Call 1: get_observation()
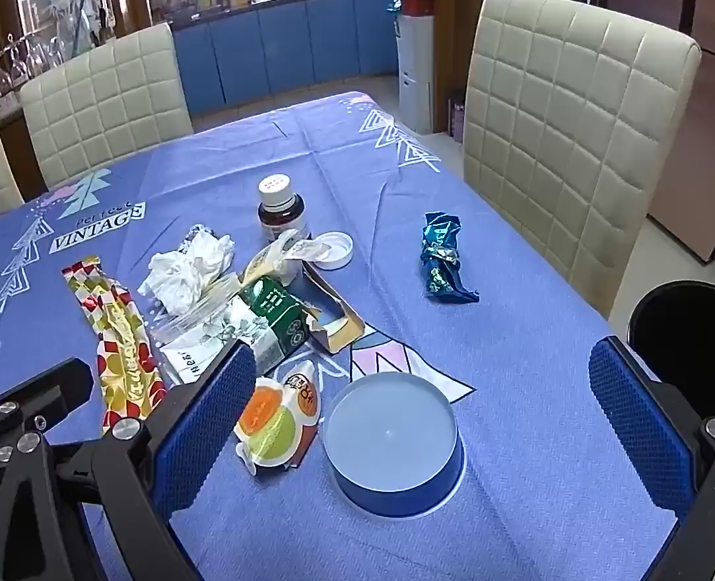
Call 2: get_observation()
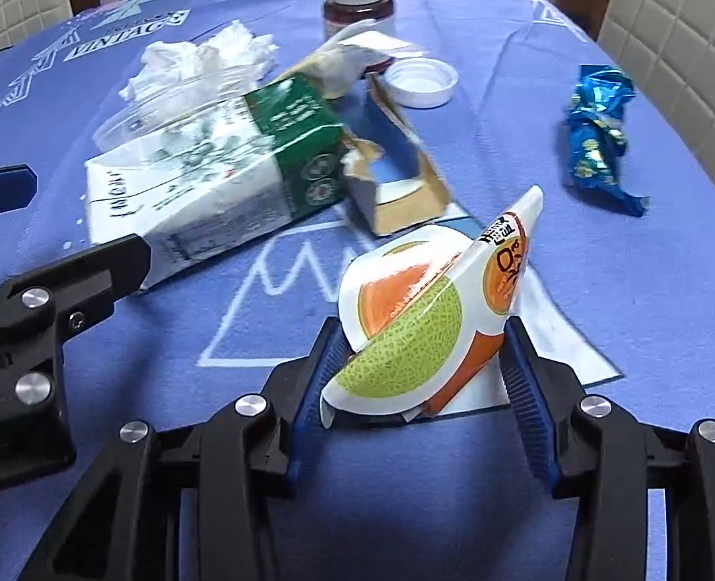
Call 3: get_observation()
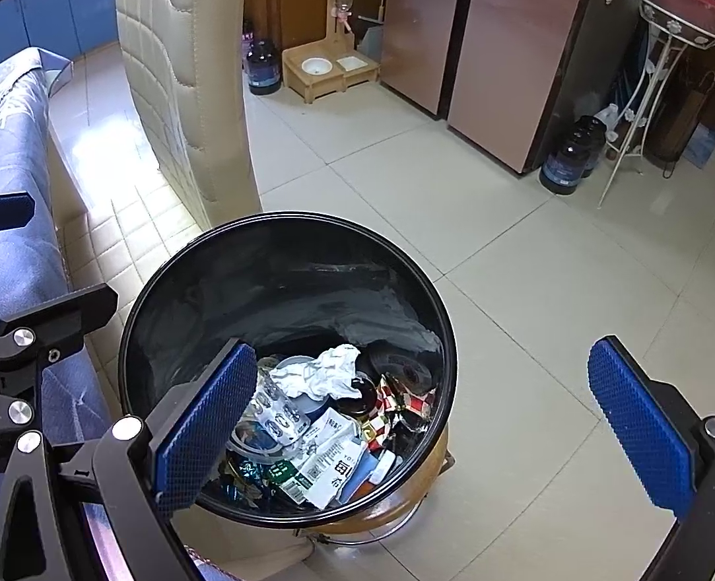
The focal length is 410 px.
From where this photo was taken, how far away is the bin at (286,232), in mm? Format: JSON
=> {"result_mm": 316}
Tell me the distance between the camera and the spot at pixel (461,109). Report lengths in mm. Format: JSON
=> {"result_mm": 1412}
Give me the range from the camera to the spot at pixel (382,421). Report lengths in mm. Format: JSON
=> {"result_mm": 423}
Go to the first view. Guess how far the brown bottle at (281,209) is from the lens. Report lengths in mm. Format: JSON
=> {"result_mm": 364}
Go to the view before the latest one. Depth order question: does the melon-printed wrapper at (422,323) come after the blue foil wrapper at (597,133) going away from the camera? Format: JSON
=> {"result": false}
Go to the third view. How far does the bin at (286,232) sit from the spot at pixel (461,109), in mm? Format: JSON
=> {"result_mm": 1348}
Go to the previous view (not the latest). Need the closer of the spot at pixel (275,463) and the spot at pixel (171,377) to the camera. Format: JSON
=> {"result": "spot at pixel (275,463)"}
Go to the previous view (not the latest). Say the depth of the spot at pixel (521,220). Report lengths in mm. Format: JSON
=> {"result_mm": 102}
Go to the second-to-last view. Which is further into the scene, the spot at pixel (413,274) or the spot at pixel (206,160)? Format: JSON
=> {"result": "spot at pixel (206,160)"}
